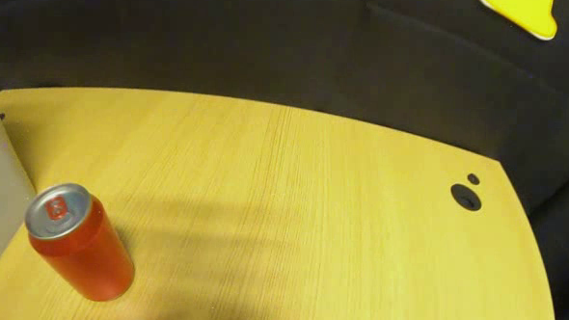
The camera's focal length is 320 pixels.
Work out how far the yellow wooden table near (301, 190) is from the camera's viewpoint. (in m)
0.353
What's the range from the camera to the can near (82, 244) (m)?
0.154
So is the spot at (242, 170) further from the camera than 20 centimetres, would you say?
Yes
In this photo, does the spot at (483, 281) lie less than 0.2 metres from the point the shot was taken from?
No
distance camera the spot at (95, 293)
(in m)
0.188
